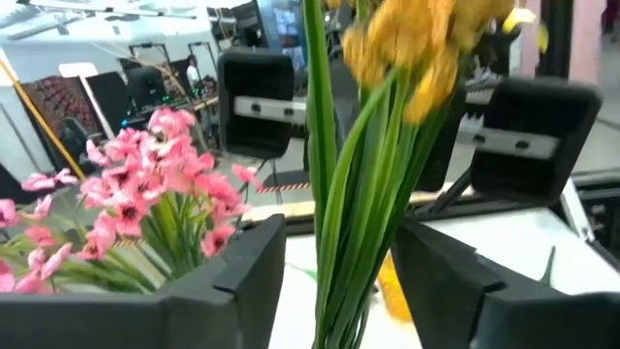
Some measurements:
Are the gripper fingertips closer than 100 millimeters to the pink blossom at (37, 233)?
No
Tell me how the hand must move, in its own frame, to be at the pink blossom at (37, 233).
Left by 233 millimeters, down by 72 millimeters and forward by 123 millimeters
